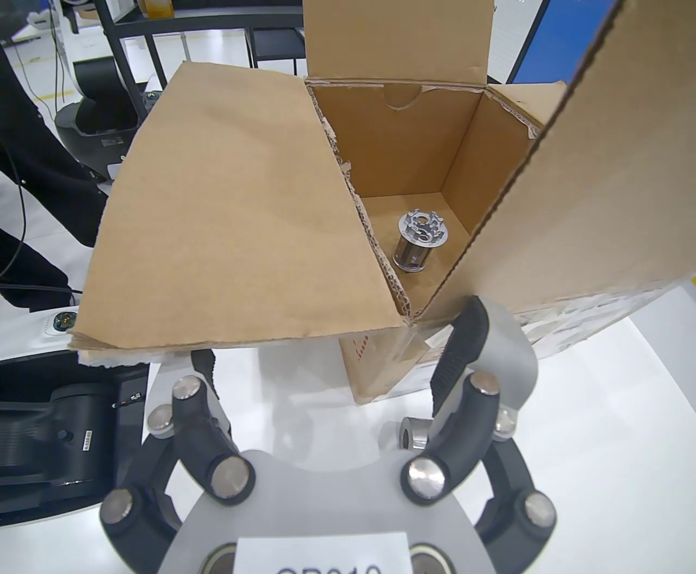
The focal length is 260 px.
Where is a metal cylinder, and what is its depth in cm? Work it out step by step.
Position in the image: (424, 232)
Endpoints: (398, 225), (430, 251)
Apparent span = sqrt((430 - 398)^2 + (251 - 225)^2) = 41 px
True span: about 4.8 cm
Depth = focal length * true span / apparent span = 260 * 4.8 / 41 = 30.4 cm
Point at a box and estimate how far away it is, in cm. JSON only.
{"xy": [235, 234], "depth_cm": 12.2}
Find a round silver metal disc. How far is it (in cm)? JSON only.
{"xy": [426, 477], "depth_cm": 5.6}
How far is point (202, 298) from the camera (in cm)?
10.1
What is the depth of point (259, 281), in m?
0.110
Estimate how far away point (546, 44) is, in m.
1.834
